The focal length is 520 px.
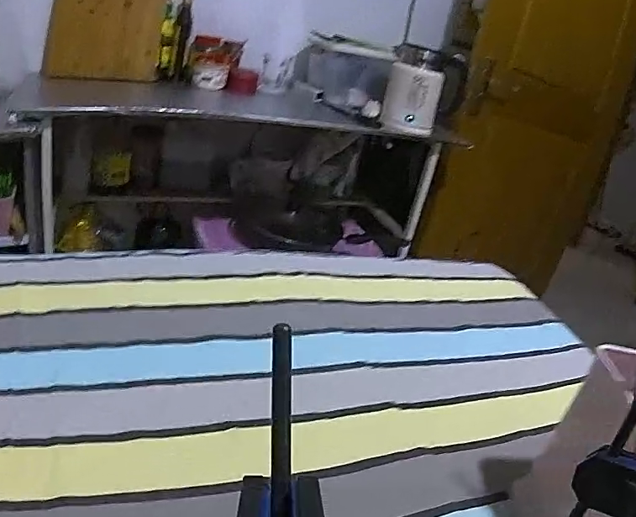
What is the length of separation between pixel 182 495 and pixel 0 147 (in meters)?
1.015

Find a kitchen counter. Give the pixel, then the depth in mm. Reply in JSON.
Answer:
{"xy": [207, 106], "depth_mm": 1165}

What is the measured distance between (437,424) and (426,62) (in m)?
1.117

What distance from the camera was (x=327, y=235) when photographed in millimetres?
1454

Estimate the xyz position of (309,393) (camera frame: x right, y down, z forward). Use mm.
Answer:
(-6, 106, 399)

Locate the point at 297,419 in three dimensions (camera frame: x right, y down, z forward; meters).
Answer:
(-0.015, 0.119, 0.370)

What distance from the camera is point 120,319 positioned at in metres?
0.431

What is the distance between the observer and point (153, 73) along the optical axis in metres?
1.336

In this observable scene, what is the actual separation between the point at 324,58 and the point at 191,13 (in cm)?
40.8

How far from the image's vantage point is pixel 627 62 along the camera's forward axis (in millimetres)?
1655

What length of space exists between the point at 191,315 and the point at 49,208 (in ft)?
2.652

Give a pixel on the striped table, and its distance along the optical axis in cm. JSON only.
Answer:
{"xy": [123, 442], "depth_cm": 31.3}

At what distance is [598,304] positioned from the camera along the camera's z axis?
8.406 ft

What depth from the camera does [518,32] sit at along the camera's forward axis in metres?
1.413

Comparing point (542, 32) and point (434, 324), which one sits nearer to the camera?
point (434, 324)

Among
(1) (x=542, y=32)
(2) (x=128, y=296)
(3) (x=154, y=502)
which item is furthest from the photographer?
(1) (x=542, y=32)

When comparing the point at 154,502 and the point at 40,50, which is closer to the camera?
the point at 154,502

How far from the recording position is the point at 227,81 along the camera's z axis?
4.612 ft

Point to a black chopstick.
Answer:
(280, 408)

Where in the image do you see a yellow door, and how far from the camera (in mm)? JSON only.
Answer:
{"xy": [559, 64], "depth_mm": 1535}

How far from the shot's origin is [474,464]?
36.7 cm
